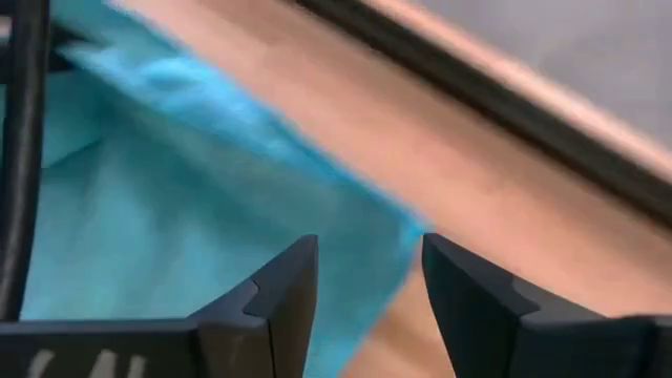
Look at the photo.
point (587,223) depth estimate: 19.8 cm
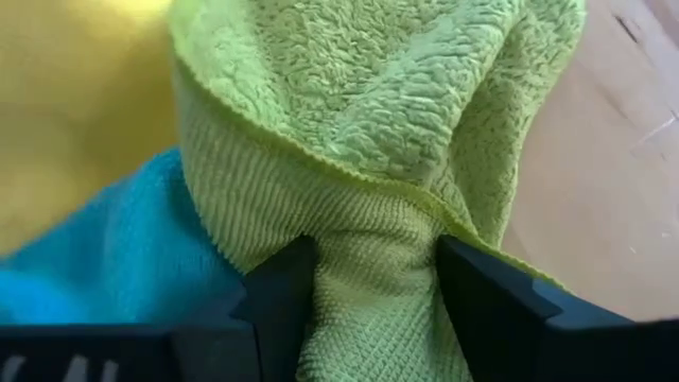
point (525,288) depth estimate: 7.0 cm
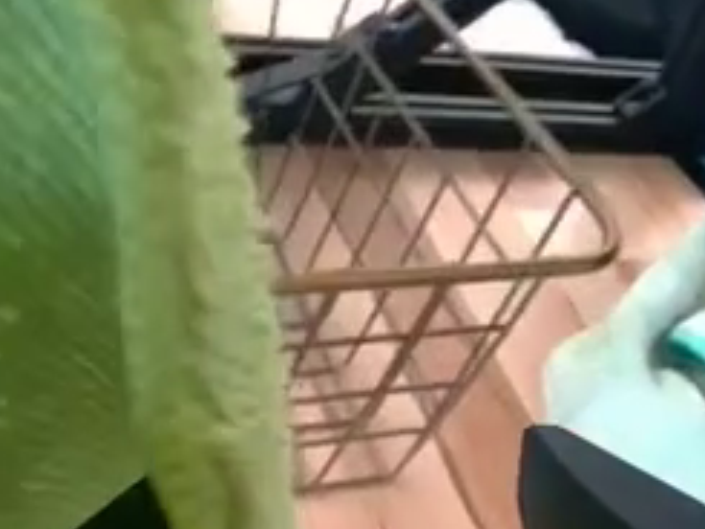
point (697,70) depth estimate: 49.5 cm
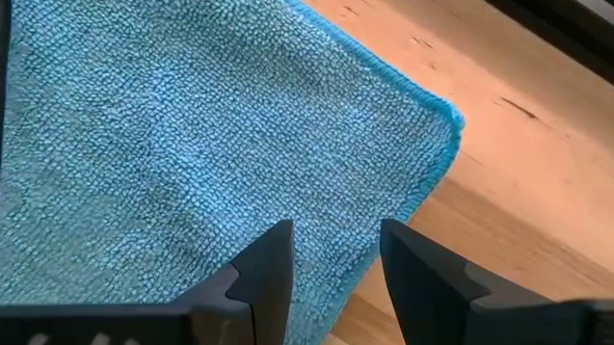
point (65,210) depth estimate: 10.0 cm
